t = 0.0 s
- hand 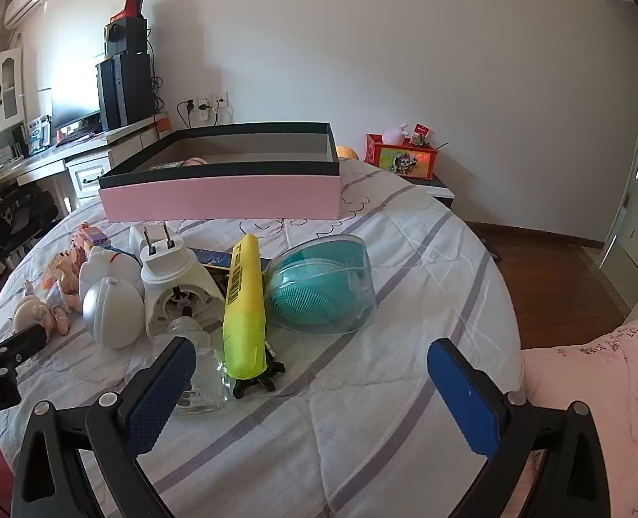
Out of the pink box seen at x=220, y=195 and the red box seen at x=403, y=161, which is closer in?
The pink box.
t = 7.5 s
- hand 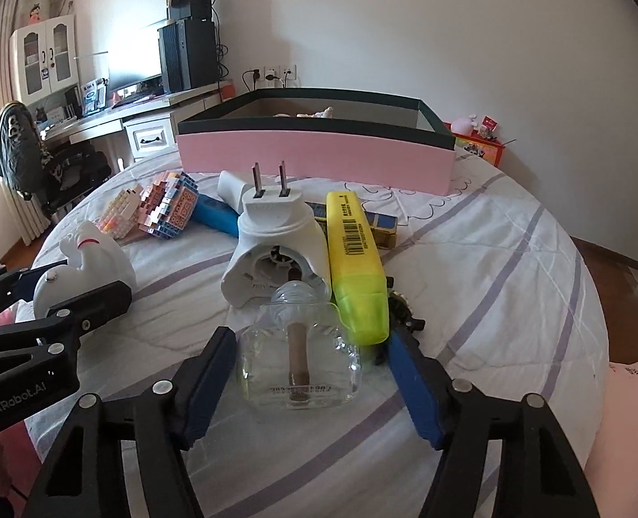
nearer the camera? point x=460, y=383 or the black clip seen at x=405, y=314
Point x=460, y=383.
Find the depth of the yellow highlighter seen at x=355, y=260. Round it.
13 centimetres.
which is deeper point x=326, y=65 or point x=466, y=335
Point x=326, y=65.
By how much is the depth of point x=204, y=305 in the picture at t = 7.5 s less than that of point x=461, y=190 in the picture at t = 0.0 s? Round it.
141 centimetres.
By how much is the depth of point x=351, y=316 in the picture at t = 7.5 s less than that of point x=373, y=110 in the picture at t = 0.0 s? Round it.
117 centimetres.
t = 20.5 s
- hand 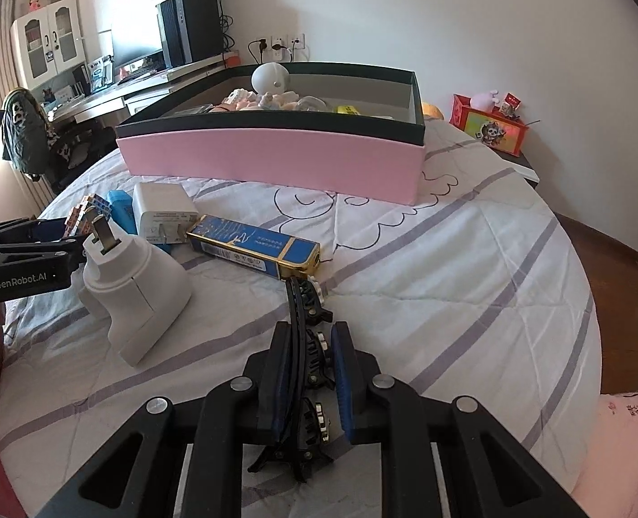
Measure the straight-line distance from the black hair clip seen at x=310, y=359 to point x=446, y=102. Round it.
140 centimetres.
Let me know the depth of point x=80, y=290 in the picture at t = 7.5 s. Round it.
10 centimetres.
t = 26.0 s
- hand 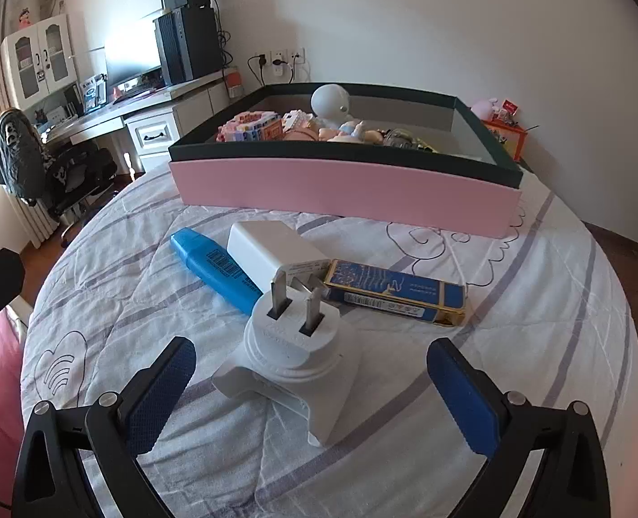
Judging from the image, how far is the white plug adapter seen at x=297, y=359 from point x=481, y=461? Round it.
10 centimetres.
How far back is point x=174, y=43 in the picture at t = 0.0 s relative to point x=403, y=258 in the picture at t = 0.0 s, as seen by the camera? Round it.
76 centimetres.
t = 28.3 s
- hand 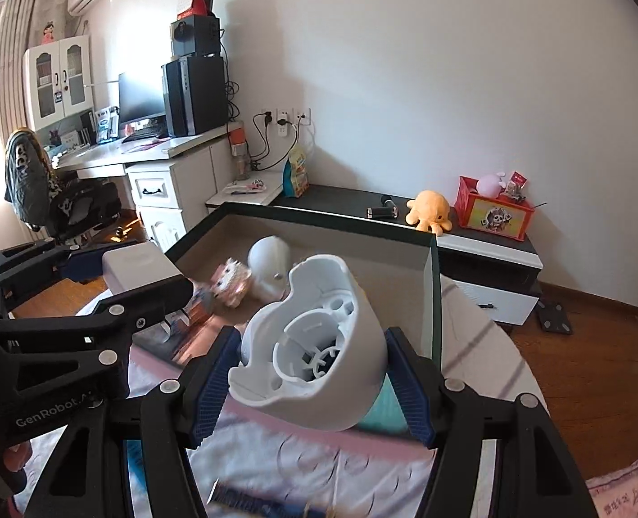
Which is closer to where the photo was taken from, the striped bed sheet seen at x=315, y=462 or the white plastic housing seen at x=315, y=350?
The white plastic housing.
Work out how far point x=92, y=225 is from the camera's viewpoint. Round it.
130 centimetres.
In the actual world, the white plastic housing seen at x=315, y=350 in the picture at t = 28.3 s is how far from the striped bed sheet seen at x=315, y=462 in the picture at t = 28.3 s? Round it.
13 centimetres.
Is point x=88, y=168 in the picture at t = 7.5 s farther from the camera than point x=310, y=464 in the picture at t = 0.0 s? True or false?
True.
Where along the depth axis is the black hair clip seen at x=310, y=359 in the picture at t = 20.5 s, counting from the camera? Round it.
11 centimetres.
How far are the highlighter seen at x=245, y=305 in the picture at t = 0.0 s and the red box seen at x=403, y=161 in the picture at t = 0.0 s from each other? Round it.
128 centimetres.
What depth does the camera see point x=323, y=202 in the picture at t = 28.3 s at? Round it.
120 centimetres.
